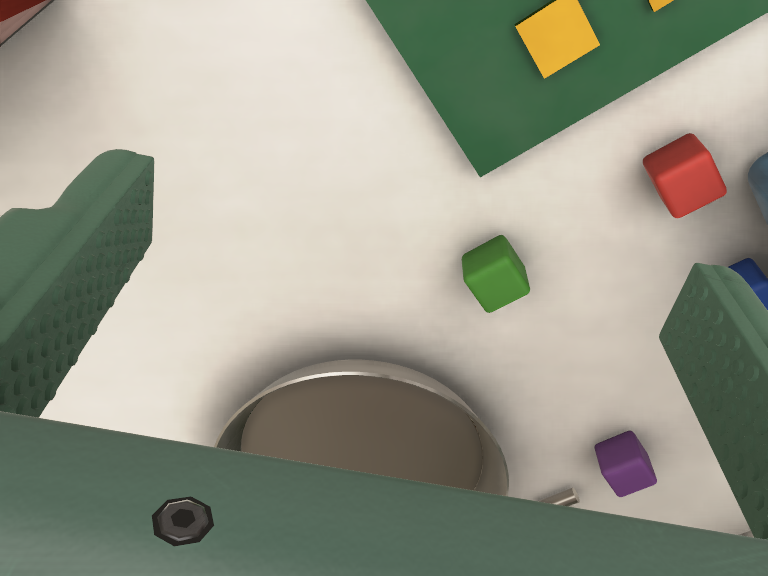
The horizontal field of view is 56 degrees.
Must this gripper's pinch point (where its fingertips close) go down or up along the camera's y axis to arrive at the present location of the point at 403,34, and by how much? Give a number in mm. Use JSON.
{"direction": "up", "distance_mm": 101}

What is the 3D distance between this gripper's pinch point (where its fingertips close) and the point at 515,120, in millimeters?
197

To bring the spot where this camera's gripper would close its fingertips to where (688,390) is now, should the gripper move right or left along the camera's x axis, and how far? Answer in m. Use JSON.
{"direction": "right", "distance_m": 0.052}

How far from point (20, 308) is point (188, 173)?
0.914 feet

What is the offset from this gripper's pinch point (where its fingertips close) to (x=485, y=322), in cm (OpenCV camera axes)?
(4.9, 2.7, 25.3)

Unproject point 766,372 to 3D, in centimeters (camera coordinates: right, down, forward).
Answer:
(6.3, 1.4, 12.0)

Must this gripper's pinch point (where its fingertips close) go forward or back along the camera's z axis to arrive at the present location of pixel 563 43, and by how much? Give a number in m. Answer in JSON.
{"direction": "forward", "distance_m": 0.155}

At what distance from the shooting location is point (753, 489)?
118mm

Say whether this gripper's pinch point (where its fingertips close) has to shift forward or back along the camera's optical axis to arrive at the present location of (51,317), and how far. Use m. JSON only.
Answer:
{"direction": "back", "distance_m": 0.049}

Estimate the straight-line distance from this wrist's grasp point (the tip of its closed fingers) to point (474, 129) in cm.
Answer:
19.5

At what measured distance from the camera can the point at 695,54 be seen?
0.323 meters

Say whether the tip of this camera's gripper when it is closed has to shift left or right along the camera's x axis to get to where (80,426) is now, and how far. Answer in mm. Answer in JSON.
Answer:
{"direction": "left", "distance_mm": 35}

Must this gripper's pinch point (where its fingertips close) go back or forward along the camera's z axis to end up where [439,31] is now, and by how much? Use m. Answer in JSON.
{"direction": "forward", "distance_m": 0.158}

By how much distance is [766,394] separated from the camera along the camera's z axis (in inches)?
4.67

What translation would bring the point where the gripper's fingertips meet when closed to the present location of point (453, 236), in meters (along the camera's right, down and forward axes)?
(0.028, -0.019, 0.225)

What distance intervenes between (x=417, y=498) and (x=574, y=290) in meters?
0.342

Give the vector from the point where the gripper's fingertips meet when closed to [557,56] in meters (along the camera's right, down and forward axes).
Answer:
(0.066, -0.091, 0.158)

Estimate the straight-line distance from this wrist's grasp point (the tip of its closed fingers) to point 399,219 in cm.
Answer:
22.2

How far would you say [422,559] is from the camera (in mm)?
60

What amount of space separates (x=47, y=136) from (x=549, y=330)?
0.280 metres
